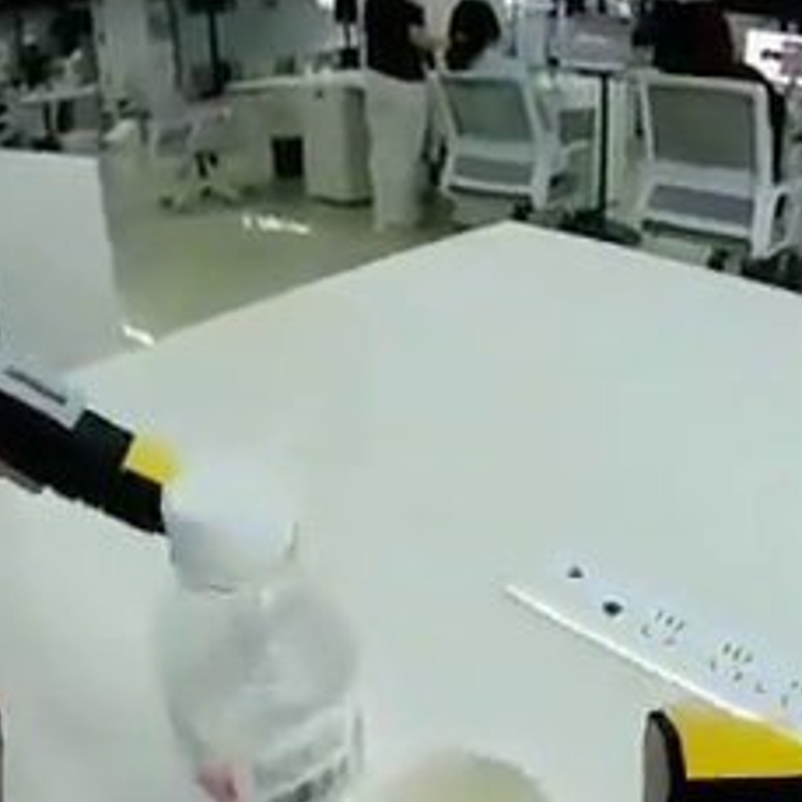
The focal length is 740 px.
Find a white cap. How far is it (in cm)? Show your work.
Position in the image: (232, 523)
Opposite edges: (166, 523), (295, 523)
Size in the image = 295 − 166 = 129 px
Real size ≈ 3.2 cm
Distance from the camera = focal length × real size / size in the image = 740 × 3.2 / 129 = 18.4 cm
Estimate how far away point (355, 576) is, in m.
0.401
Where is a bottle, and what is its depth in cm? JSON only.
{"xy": [253, 646], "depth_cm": 18.4}
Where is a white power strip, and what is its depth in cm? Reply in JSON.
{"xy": [723, 663], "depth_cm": 30.6}
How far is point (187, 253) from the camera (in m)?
3.728
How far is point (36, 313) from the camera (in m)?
2.028
